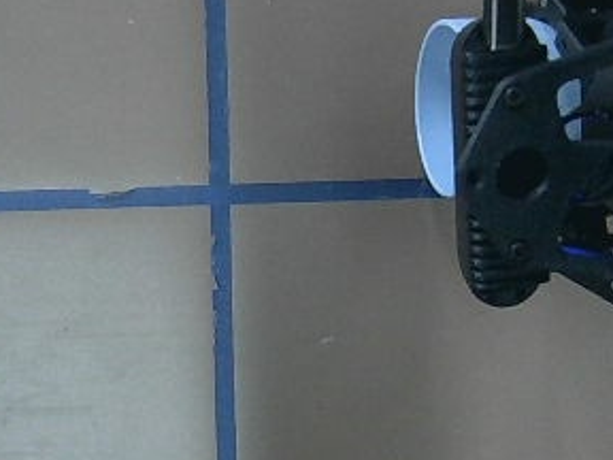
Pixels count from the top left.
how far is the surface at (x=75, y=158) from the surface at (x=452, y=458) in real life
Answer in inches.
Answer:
9.4
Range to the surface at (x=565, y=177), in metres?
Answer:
0.280
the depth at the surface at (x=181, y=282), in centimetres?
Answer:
48.4
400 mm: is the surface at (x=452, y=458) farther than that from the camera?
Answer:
Yes.
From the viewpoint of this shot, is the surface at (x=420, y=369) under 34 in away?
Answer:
Yes.
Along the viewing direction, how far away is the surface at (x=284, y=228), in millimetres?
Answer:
487
